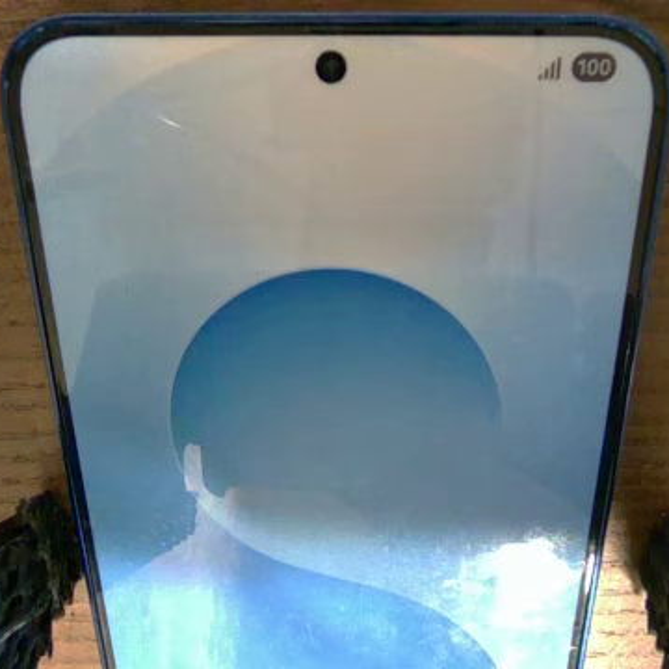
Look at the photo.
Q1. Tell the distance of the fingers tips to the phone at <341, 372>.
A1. The gap is 31 millimeters.

